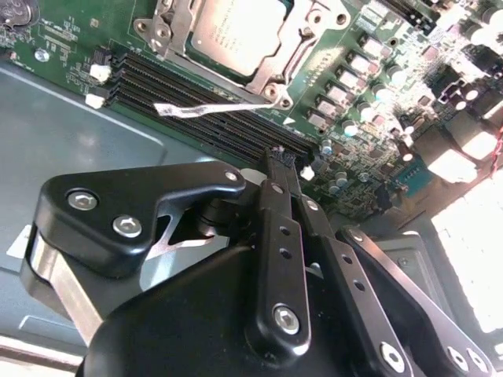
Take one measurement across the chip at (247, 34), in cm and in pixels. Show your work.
True size ≈ 4.6 cm
Edges: (195, 22), (279, 42)
Apparent size = √((279 − 195)² + (42 − 22)²) = 86 px
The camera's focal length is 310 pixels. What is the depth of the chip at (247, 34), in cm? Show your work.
Depth = focal length × true size / apparent size = 310 × 4.6 / 86 = 16.6 cm
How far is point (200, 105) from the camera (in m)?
0.201
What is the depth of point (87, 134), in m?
0.192
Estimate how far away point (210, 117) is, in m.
0.207
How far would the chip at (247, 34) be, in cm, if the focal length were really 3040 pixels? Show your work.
Depth = focal length × true size / apparent size = 3040 × 4.6 / 86 = 162.6 cm
